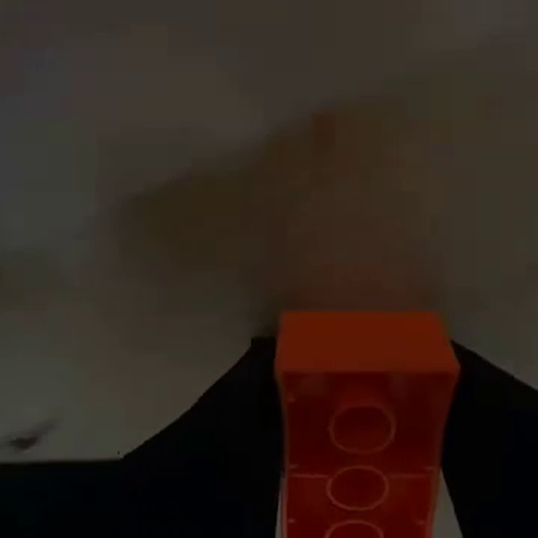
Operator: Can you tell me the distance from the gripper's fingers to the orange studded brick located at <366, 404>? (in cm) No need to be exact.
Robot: 3
